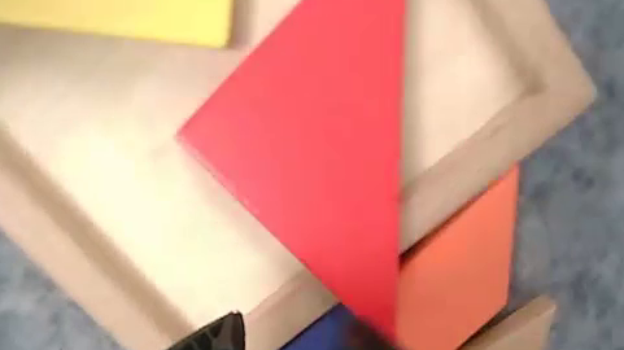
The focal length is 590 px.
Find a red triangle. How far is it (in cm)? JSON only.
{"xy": [299, 132], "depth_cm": 12.9}
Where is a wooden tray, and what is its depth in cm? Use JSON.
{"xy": [53, 126], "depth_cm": 13.4}
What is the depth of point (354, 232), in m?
0.135
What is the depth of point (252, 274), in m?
0.146
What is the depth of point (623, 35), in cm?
13.9
